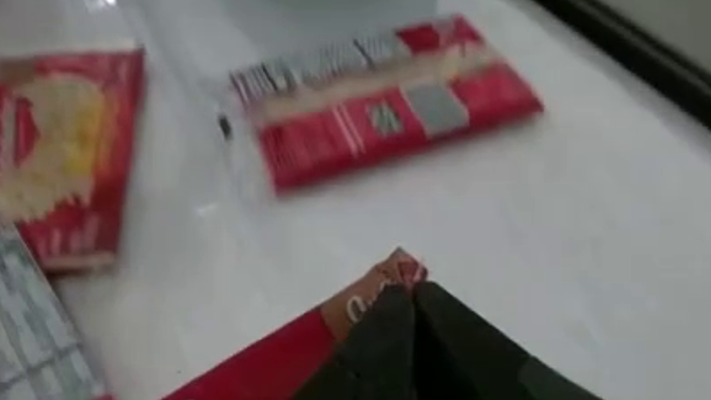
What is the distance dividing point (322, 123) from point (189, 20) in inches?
6.19

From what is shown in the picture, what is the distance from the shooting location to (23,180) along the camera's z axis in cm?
28.6

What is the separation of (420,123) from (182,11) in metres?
0.21

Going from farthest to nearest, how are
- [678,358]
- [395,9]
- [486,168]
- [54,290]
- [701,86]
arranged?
[395,9]
[701,86]
[486,168]
[54,290]
[678,358]

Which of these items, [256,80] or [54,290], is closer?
[54,290]

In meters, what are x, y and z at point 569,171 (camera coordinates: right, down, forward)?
(0.114, -0.015, 0.308)

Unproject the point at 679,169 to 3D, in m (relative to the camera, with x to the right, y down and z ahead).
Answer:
(0.174, -0.016, 0.310)

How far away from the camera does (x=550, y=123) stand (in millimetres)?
334

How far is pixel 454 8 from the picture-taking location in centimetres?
41.2

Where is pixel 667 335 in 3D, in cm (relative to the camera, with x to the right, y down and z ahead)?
(13.3, 5.8, 24.6)

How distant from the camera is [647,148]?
1.052 ft

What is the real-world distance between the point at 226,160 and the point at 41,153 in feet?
0.31

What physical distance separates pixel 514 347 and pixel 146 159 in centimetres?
27.5

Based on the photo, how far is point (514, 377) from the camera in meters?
0.07

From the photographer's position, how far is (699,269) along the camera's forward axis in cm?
26.8

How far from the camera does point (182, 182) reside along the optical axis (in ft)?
0.99

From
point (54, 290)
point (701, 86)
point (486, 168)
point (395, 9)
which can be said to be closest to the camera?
point (54, 290)

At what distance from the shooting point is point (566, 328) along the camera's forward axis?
24.8cm

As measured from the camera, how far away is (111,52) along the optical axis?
0.36m

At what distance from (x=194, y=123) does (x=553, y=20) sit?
10.01 inches

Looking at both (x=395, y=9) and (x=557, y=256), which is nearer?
(x=557, y=256)

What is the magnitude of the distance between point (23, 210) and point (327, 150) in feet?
0.49

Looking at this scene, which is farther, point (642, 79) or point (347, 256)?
point (642, 79)
